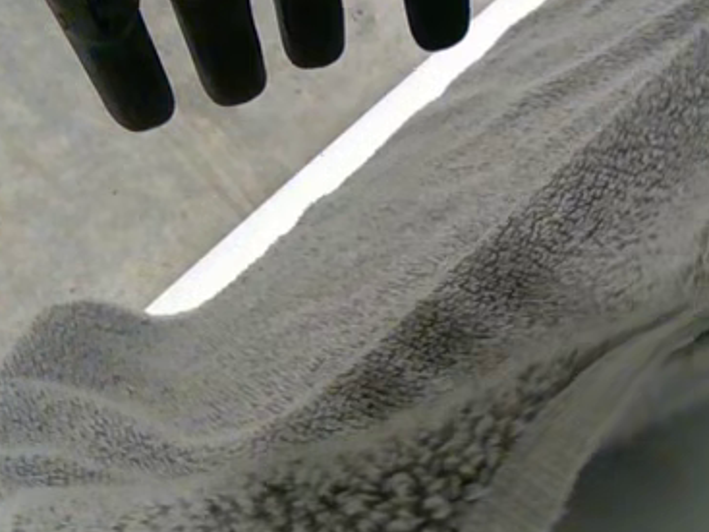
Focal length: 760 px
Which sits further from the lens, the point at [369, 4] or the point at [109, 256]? the point at [369, 4]
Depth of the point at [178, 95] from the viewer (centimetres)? around 68.0 centimeters
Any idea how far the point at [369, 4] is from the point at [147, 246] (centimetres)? around 32.0 centimeters
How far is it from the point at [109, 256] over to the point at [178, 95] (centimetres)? around 15.0 centimeters
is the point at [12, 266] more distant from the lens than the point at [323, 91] no
